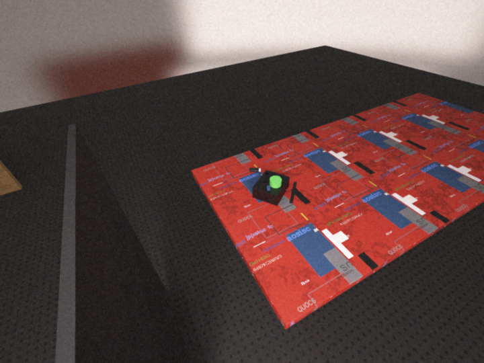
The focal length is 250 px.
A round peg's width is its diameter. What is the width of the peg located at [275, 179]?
Around 4 centimetres.

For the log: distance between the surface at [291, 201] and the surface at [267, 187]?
Around 10 centimetres.

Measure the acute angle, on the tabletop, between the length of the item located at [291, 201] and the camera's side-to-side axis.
Around 73 degrees.

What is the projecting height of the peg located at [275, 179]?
Around 2 centimetres.

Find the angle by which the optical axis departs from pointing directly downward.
Around 49 degrees.

